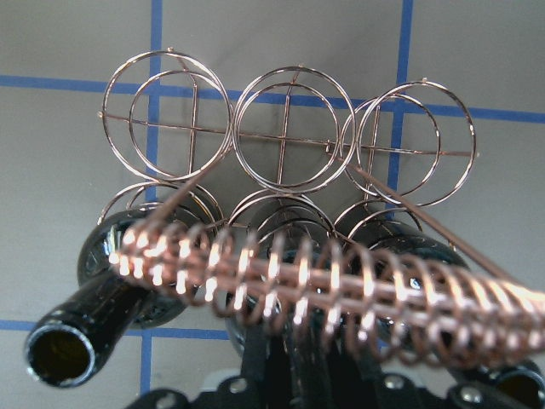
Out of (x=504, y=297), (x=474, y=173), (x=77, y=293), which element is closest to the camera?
(x=504, y=297)

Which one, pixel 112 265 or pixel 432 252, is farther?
pixel 432 252

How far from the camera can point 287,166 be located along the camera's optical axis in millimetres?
384

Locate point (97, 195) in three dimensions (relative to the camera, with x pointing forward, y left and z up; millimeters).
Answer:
(381, 174, 6)

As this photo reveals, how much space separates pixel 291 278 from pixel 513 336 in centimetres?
5.1

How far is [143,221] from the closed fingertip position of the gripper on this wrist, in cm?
11.6

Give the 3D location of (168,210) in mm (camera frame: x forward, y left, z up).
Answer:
(254, 71, -5)

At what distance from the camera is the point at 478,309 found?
8.4cm

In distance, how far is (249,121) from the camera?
1.239 ft

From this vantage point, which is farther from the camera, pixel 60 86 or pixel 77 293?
pixel 60 86

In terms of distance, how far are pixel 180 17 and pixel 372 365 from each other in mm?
350

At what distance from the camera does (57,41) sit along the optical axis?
0.363 m

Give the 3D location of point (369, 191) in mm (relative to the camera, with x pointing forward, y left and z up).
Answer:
(384, -89, 10)

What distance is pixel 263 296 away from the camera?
0.260ft

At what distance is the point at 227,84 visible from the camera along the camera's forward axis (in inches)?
14.68

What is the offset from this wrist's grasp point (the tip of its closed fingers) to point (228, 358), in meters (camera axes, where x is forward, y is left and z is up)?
(0.245, 0.061, -0.101)

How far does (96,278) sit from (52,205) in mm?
256

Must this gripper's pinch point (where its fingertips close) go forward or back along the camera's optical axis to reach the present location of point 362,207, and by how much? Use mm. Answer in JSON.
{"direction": "forward", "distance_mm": 219}

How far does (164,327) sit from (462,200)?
32.7cm

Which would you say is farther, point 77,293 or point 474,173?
point 474,173

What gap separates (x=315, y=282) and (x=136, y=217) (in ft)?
0.567

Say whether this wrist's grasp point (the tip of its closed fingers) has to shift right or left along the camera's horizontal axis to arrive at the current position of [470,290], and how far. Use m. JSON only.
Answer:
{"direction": "right", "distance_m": 0.036}

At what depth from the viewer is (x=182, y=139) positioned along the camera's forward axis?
378 mm

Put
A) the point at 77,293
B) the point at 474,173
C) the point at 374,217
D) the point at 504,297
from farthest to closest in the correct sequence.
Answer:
1. the point at 474,173
2. the point at 374,217
3. the point at 77,293
4. the point at 504,297

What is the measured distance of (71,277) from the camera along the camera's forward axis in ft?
1.276

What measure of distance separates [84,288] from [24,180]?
0.915 feet

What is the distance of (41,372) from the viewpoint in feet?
0.448
